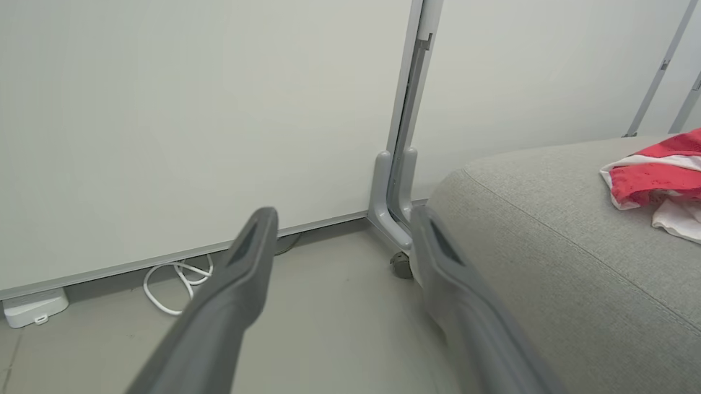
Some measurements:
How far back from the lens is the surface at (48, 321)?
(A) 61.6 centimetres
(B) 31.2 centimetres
(A)
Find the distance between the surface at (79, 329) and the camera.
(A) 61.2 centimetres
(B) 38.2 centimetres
(A)
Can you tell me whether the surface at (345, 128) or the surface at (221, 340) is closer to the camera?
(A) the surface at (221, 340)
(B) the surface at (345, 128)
(A)
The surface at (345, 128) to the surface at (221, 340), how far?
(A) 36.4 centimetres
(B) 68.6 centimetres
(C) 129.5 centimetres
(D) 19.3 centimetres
(B)
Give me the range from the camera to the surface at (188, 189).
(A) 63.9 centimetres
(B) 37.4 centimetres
(A)
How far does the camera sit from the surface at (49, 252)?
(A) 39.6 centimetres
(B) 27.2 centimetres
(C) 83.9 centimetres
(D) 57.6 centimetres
(D)
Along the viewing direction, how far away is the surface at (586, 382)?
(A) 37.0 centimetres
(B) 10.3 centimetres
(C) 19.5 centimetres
(A)
